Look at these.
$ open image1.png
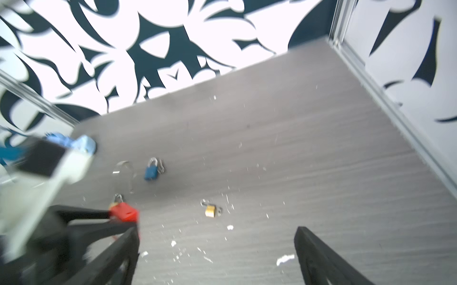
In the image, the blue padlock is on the left.
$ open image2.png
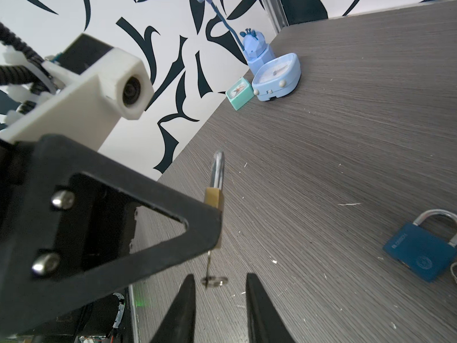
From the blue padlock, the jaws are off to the left as seen in the photo.
